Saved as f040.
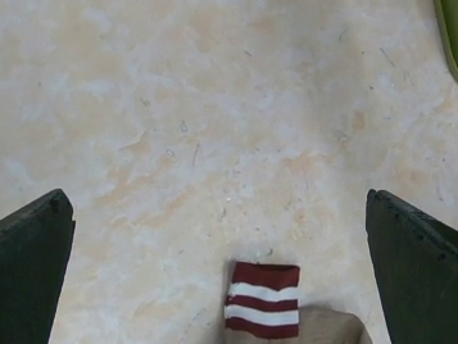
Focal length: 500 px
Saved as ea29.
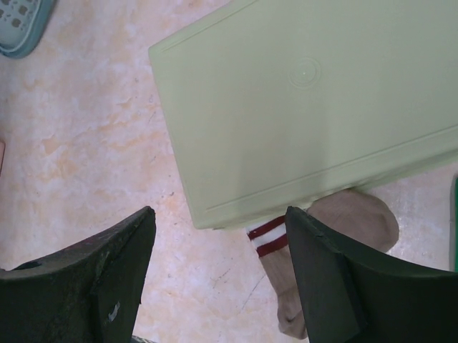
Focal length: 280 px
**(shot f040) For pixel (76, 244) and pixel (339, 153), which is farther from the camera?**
Pixel (339, 153) is more distant.

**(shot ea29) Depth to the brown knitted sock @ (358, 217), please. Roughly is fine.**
0.28m, roughly.

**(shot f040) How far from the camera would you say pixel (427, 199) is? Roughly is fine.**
Looks like 0.50m.

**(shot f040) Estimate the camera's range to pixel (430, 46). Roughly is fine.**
0.52m, roughly.

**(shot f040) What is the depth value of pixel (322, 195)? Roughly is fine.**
About 0.46m.

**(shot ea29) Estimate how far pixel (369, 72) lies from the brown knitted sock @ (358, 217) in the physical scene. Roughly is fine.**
Just about 0.14m.

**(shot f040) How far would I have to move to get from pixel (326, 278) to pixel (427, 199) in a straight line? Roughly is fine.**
Straight line: 0.14m.

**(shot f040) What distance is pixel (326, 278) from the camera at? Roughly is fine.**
0.46m from the camera.

